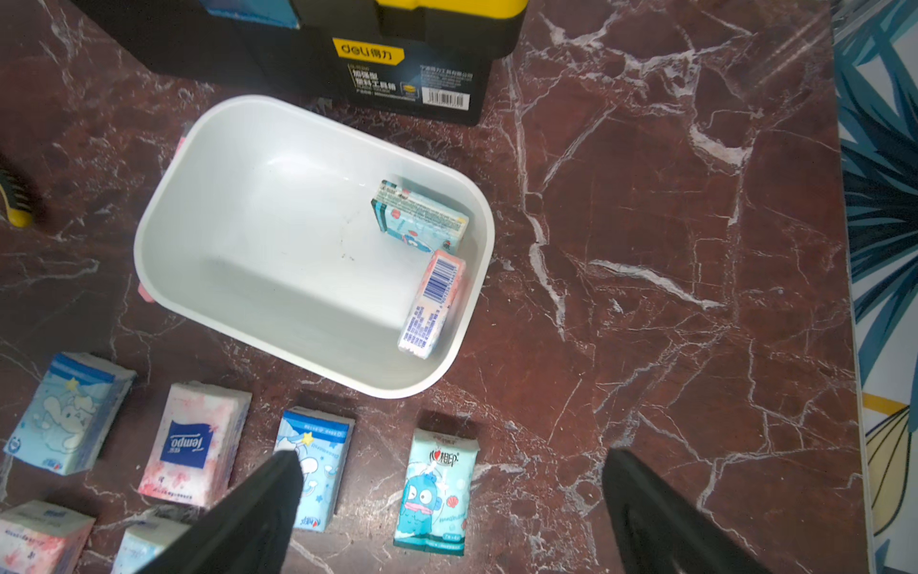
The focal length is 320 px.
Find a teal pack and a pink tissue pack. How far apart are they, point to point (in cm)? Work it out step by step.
Teal pack: pixel (441, 459), depth: about 24.6 cm
Pink tissue pack: pixel (186, 475), depth: about 23.9 cm
Difference across the image: about 18.9 cm
Depth difference = 24.6 - 23.9 = 0.7 cm
Straight-line distance = sqrt(difference across the image^2 + depth difference^2) = sqrt(18.9^2 + 0.7^2) = 18.9 cm
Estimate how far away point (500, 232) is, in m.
0.308
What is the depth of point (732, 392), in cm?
29.2
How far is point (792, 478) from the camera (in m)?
0.282
